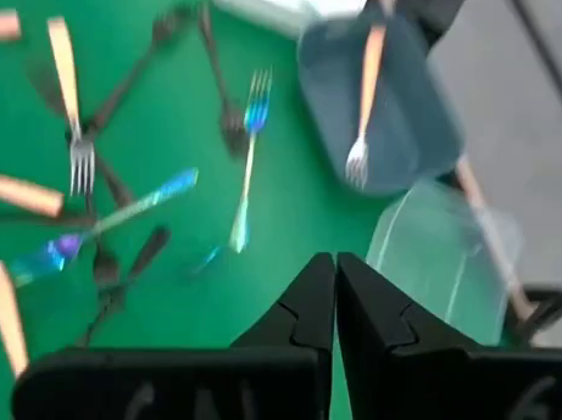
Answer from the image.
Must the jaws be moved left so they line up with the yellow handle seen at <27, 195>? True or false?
True
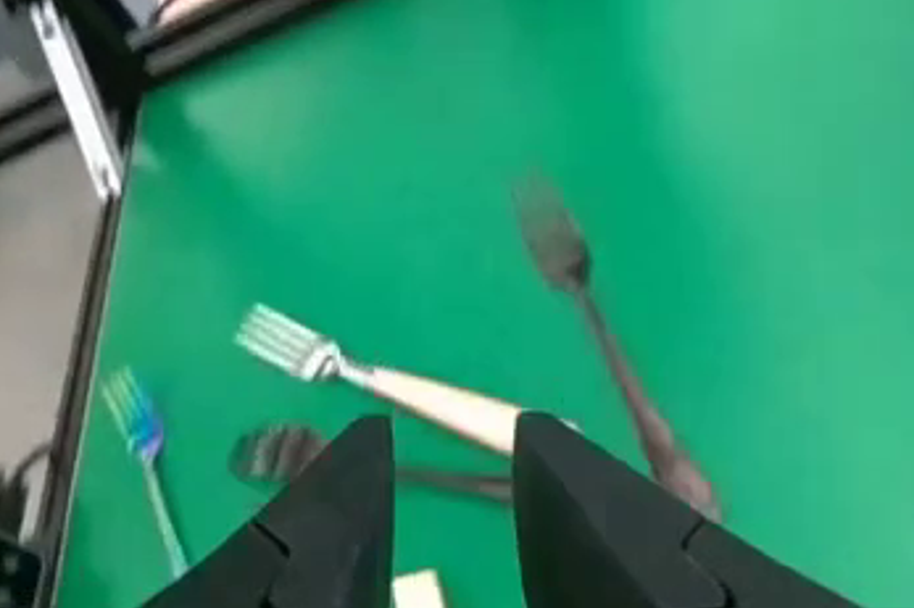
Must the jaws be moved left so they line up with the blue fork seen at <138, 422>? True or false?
True
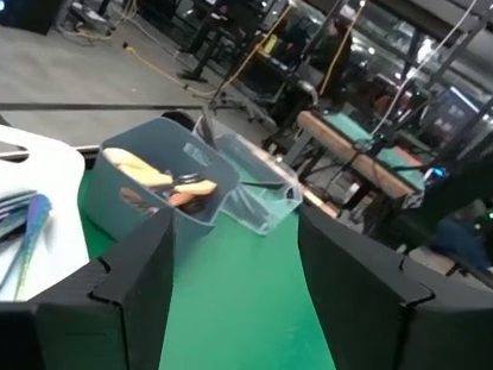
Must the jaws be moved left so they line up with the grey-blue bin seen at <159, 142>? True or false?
True
